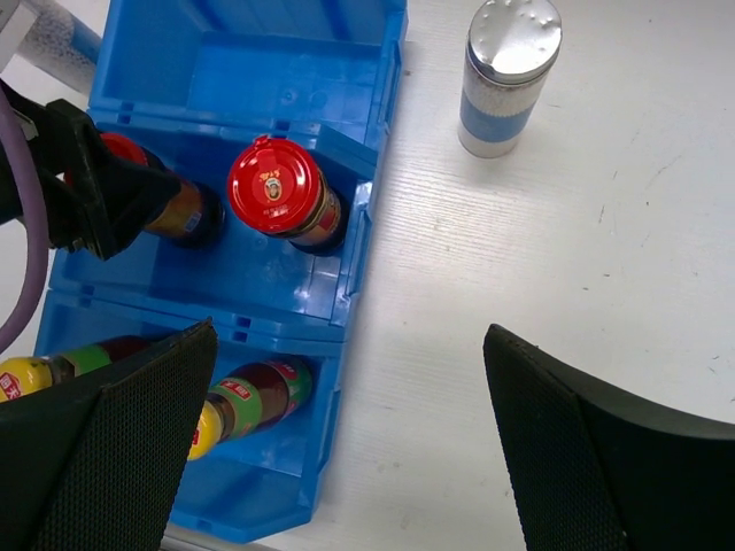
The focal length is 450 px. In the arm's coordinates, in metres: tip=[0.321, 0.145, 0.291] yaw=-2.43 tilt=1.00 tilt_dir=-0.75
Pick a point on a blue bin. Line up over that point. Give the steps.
Blue bin: pixel (200, 77)
Where the gripper would land: (411, 329)
Offset right in the image: about -0.224 m
Offset up in the image: about 0.266 m
Image right, in the arm's axes = (cos(yaw), sin(yaw)) = (cos(-2.43), sin(-2.43)) = (-0.757, -0.653)
Image up, in the arm's axes = (-sin(yaw), cos(yaw)) = (0.653, -0.757)
Move = offset right * image right + offset up * image up = -0.224 * (-0.757, -0.653) + 0.266 * (0.653, -0.757) = (0.343, -0.055) m
Goal = tip + move = (0.321, 0.145) + (0.343, -0.055) = (0.664, 0.090) m
Distance to move = sqrt(0.343^2 + (-0.055)^2) = 0.347 m
Lined up already (within 0.02 m)? 0.347 >= 0.02, so no
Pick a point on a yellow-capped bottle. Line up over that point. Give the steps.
Yellow-capped bottle: pixel (24, 375)
Where the gripper would land: (411, 329)
Offset right in the image: about -0.217 m
Offset up in the image: about -0.030 m
Image right, in the arm's axes = (cos(yaw), sin(yaw)) = (cos(-2.43), sin(-2.43)) = (-0.757, -0.653)
Image up, in the arm's axes = (-sin(yaw), cos(yaw)) = (0.653, -0.757)
Move = offset right * image right + offset up * image up = -0.217 * (-0.757, -0.653) + (-0.030) * (0.653, -0.757) = (0.145, 0.164) m
Goal = tip + move = (0.321, 0.145) + (0.145, 0.164) = (0.466, 0.309) m
Distance to move = sqrt(0.145^2 + 0.164^2) = 0.219 m
Lined up already (within 0.02 m)? 0.219 >= 0.02, so no
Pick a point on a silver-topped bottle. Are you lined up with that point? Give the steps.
Silver-topped bottle: pixel (513, 39)
Where the gripper would land: (411, 329)
Offset right in the image: about 0.076 m
Offset up in the image: about 0.183 m
Image right, in the arm's axes = (cos(yaw), sin(yaw)) = (cos(-2.43), sin(-2.43)) = (-0.757, -0.653)
Image up, in the arm's axes = (-sin(yaw), cos(yaw)) = (0.653, -0.757)
Move = offset right * image right + offset up * image up = 0.076 * (-0.757, -0.653) + 0.183 * (0.653, -0.757) = (0.062, -0.188) m
Goal = tip + move = (0.321, 0.145) + (0.062, -0.188) = (0.383, -0.043) m
Distance to move = sqrt(0.062^2 + (-0.188)^2) = 0.198 m
Lined up (within 0.02 m)? 0.198 >= 0.02, so no
